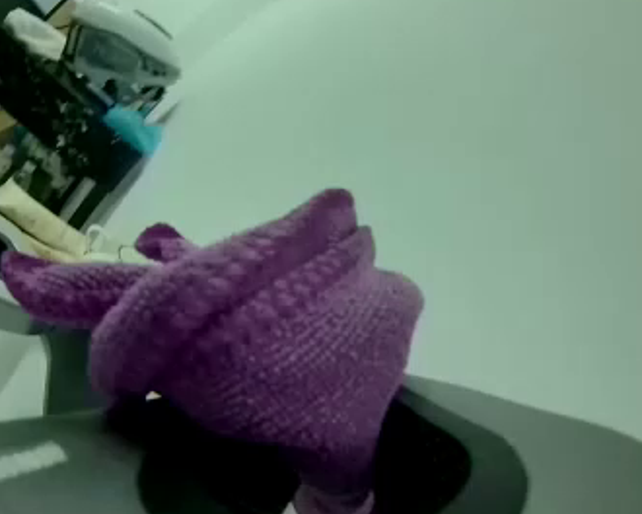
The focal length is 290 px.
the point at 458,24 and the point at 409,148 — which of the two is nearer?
the point at 409,148

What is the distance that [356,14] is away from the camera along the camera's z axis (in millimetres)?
556

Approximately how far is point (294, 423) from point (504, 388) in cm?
13.2

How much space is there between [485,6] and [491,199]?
0.393 metres

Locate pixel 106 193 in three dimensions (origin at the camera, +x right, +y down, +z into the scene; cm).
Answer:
(-63.6, -16.9, 75.6)

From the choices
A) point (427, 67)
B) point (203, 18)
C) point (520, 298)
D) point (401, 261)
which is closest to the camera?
point (520, 298)

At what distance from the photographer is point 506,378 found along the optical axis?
14.2 centimetres

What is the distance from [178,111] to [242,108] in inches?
20.48

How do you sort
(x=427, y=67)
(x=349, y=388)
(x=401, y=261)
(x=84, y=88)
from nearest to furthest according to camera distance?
(x=349, y=388) < (x=401, y=261) < (x=427, y=67) < (x=84, y=88)

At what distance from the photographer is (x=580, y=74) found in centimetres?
18.9

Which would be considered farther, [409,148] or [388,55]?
[388,55]

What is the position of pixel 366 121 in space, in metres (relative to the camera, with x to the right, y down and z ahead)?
(0.052, -0.157, 0.316)

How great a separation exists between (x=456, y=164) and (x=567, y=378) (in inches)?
6.98

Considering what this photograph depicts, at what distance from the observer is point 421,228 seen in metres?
0.216

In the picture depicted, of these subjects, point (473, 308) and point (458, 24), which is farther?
point (458, 24)

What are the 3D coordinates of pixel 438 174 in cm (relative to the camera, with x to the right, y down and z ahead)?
(9.9, -6.9, 22.9)

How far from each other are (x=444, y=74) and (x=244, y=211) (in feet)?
0.965

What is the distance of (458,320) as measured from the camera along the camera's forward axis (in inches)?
6.76

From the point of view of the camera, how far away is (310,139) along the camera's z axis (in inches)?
14.14

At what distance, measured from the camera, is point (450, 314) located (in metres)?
0.176

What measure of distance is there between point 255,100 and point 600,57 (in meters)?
0.577

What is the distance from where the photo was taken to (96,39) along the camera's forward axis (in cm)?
60.6

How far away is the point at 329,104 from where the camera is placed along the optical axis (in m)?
0.383
